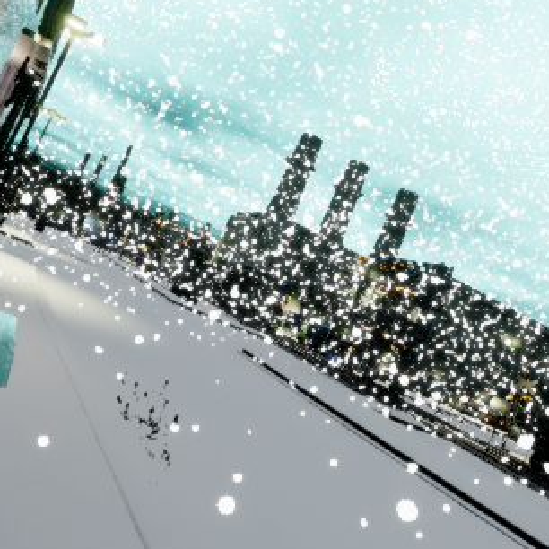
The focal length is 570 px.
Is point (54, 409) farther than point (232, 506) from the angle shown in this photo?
Yes

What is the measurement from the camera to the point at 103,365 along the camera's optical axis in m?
13.7

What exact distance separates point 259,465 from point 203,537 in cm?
419

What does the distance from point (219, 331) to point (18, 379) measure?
30.3m

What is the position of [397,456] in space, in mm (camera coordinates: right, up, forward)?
(3879, -5804, 18990)

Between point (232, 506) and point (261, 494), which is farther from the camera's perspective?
point (261, 494)

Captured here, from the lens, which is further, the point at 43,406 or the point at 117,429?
the point at 117,429

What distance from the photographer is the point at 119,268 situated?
2625 inches

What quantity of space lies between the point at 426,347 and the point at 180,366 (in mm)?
59579

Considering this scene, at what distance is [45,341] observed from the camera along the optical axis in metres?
12.3

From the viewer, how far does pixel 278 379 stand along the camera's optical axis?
2568 centimetres

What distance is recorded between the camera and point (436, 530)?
12.4 metres

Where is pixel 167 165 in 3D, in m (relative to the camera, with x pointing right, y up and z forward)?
(-2.49, 2.51, 12.99)

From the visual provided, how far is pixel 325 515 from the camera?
1002cm

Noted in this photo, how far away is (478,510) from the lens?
1599 cm

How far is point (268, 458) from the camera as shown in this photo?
39.5 feet

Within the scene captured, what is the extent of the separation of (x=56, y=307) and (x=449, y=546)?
13.7 m

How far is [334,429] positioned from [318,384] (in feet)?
31.7

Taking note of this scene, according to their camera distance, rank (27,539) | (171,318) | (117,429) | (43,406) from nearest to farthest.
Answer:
(27,539), (43,406), (117,429), (171,318)

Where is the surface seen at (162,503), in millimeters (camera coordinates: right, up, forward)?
(-1473, -2948, 7520)

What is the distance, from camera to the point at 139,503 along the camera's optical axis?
6.43 m

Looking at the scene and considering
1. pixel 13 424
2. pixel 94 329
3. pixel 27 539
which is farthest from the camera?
pixel 94 329

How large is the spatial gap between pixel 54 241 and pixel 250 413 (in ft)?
179
